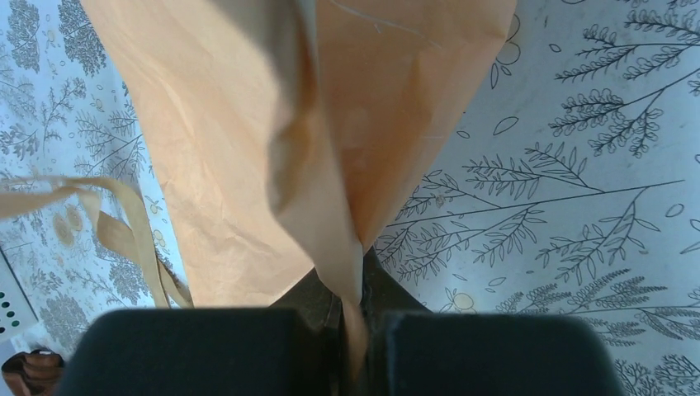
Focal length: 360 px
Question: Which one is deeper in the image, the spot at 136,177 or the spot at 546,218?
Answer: the spot at 136,177

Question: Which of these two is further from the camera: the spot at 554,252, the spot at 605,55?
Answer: the spot at 554,252

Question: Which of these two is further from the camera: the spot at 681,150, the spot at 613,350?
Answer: the spot at 613,350

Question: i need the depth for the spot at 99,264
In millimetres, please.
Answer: 374 millimetres

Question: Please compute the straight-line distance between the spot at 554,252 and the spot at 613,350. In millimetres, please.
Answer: 52 millimetres

